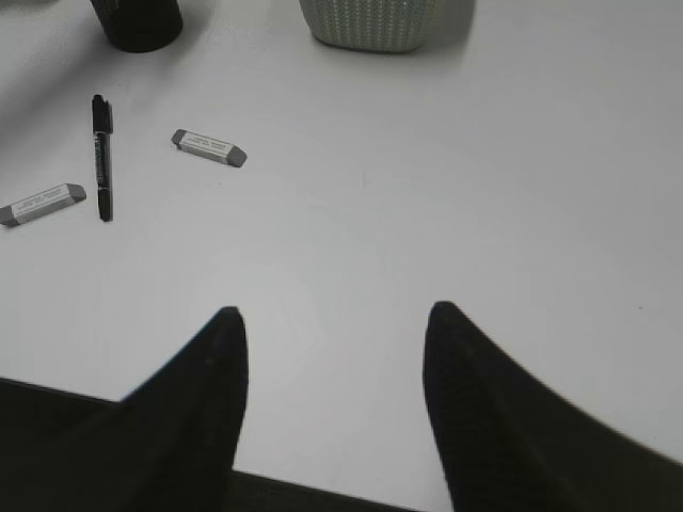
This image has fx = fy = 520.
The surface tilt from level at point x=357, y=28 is 82°.
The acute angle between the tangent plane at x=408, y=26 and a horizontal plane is 82°.
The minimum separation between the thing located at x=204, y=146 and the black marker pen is 5 centimetres.
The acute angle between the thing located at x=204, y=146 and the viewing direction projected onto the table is 68°.
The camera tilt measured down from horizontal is 61°.
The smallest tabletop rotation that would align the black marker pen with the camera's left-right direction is 77°.
